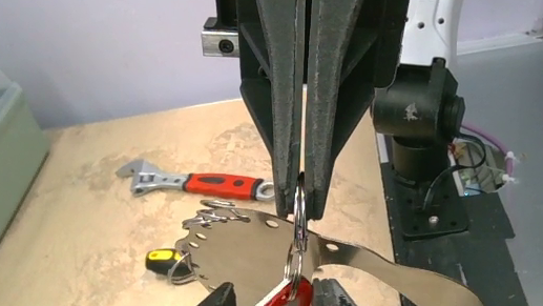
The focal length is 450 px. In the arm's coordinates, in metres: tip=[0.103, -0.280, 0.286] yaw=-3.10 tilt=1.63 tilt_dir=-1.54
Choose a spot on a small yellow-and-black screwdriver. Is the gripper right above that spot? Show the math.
Small yellow-and-black screwdriver: at (161, 262)
Where the gripper would land: below the picture
Gap right in the picture ≈ -0.201 m
Gap up in the picture ≈ 0.230 m
Picture right, in the arm's axes = (cos(yaw), sin(yaw)) = (cos(-3.10), sin(-3.10)) = (-0.999, -0.042)
Picture up, in the arm's axes = (-sin(yaw), cos(yaw)) = (0.042, -0.999)
Move = gap right · picture right + gap up · picture up = -0.201 · (-0.999, -0.042) + 0.230 · (0.042, -0.999) = (0.210, -0.221) m
Target = tip + move = (0.103, -0.280) + (0.210, -0.221) = (0.313, -0.501) m
Distance to move = √(0.210² + (-0.221)²) = 0.305 m
Lined up (within 0.02 m)? 0.305 ≥ 0.02, so no
